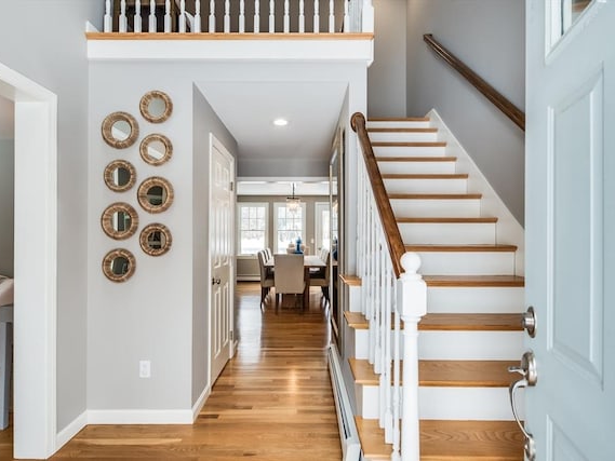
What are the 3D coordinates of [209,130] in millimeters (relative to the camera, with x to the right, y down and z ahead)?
(-783, -800, 3149)

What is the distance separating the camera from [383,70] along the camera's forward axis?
5.08 m

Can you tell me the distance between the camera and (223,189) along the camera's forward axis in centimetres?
377

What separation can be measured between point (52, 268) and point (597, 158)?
2499 millimetres

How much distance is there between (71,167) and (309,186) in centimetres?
742

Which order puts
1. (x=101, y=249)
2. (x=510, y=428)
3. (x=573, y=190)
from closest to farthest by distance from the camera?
(x=573, y=190)
(x=510, y=428)
(x=101, y=249)

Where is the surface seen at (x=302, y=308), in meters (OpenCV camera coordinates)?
(-0.09, 1.29, 6.55)

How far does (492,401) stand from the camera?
5.42 feet

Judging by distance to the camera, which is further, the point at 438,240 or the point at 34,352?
the point at 438,240

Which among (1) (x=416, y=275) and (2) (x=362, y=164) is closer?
(1) (x=416, y=275)

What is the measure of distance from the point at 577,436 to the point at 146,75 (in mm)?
2842

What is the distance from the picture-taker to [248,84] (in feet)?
8.91

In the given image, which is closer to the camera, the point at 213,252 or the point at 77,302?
the point at 77,302

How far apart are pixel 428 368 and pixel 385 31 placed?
4622mm

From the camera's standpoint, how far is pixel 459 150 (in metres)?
3.30

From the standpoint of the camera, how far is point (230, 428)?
8.56ft

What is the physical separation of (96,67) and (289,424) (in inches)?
106

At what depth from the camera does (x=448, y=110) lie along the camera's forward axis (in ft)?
11.7

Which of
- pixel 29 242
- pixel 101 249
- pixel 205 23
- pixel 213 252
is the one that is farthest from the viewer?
pixel 205 23

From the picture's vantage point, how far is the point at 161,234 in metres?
2.62

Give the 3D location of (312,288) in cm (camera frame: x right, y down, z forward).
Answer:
(12, 136, 924)

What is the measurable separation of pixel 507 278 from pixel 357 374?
3.69ft

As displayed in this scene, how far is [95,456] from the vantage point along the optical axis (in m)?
2.27
